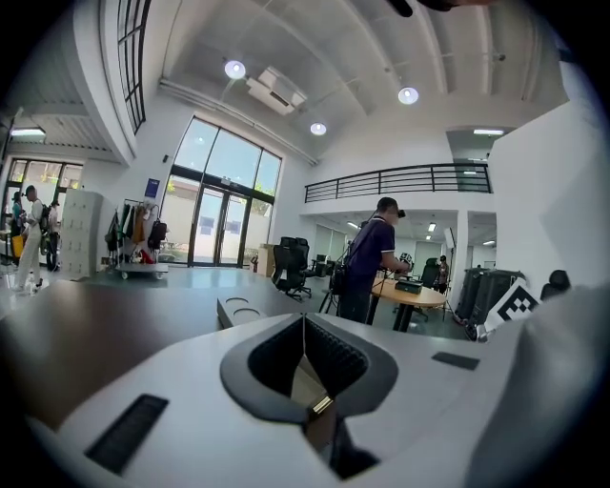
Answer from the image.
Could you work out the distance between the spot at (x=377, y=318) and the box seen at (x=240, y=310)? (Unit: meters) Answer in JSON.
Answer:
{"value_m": 2.66}
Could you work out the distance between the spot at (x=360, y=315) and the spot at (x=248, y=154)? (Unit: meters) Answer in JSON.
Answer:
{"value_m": 5.63}
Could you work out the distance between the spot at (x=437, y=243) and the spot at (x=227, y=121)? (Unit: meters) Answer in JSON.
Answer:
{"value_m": 11.05}
